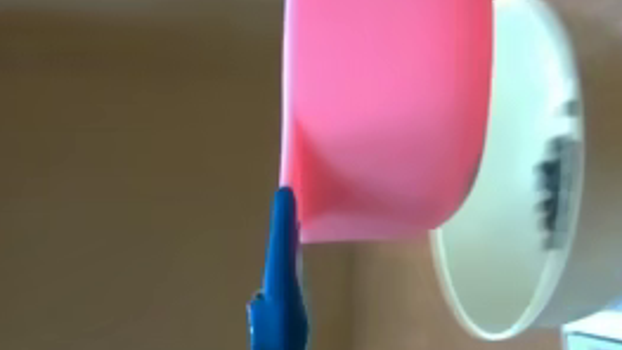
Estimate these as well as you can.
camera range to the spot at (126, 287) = 111.2 cm
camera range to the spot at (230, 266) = 112.8 cm
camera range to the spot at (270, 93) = 114.6 cm
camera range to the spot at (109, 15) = 111.8 cm
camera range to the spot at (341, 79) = 12.8 cm
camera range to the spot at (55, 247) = 110.7 cm
